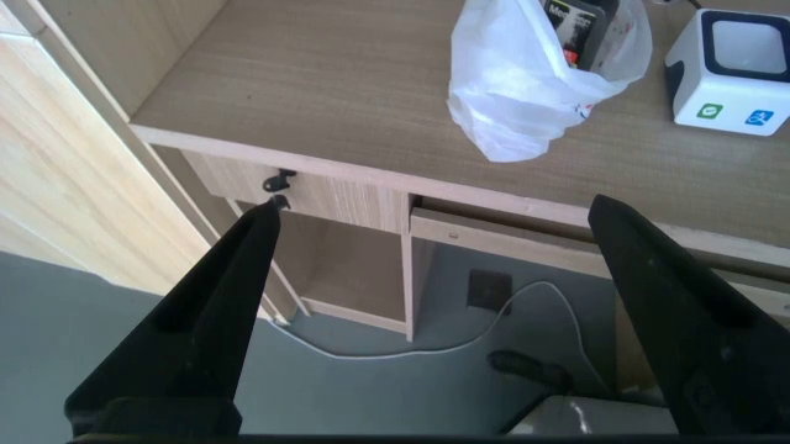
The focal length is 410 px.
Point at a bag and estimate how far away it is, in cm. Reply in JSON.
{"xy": [522, 96], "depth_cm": 32.5}
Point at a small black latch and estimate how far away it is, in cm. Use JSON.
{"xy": [275, 184], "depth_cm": 44.6}
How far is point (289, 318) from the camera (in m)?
0.99
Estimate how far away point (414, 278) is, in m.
0.67
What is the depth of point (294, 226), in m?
0.82
